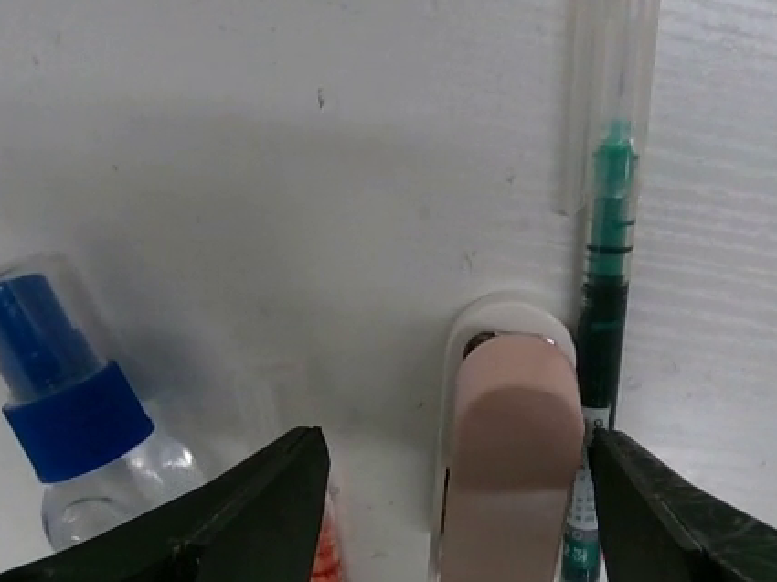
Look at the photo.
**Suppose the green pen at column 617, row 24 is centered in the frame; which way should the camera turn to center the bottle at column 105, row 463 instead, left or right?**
left

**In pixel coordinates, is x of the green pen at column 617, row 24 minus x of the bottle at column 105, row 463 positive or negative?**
positive

